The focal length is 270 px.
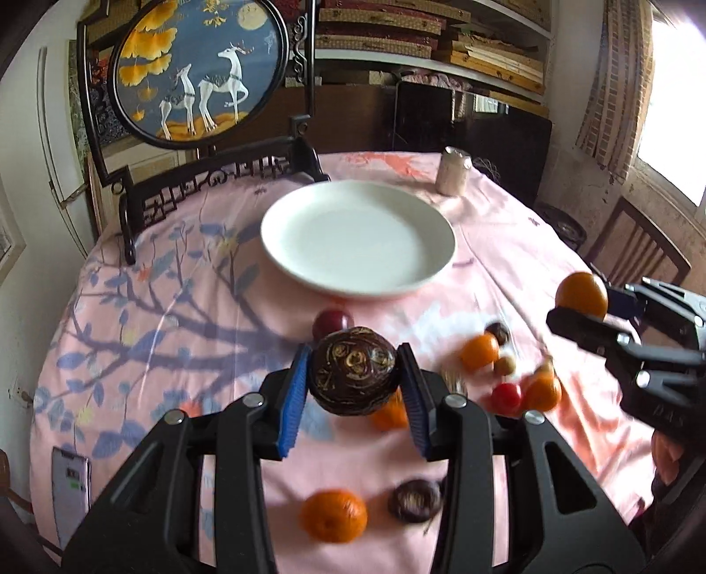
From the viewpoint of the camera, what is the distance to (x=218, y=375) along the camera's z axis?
0.220 m

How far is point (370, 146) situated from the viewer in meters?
1.126

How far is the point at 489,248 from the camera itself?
0.384 m

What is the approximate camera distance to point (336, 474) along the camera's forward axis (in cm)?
17.0

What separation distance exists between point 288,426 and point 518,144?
1.604m

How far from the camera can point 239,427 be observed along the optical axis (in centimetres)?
6.4

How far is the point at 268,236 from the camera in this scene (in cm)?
32.1

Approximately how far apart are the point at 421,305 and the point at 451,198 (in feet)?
0.990

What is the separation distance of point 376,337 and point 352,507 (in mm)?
121

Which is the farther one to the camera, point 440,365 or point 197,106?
point 197,106

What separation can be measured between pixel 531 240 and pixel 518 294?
160 millimetres

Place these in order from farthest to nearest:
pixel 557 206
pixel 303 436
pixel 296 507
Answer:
pixel 557 206
pixel 303 436
pixel 296 507

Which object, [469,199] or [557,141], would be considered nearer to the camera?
[469,199]

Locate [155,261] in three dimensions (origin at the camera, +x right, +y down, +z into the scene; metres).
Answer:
(-0.295, -0.028, 0.325)

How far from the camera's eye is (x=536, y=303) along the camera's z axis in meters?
0.306

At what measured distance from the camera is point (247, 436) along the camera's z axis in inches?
2.38

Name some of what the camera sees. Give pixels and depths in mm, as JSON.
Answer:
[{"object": "dark brown fruit", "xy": [352, 370], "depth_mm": 104}, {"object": "pink tablecloth", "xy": [508, 265], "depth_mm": 359}, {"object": "orange", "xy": [581, 295], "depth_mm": 109}, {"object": "white plate", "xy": [441, 230], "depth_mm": 367}]

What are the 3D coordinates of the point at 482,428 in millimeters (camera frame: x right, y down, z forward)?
(37, 42, 63)
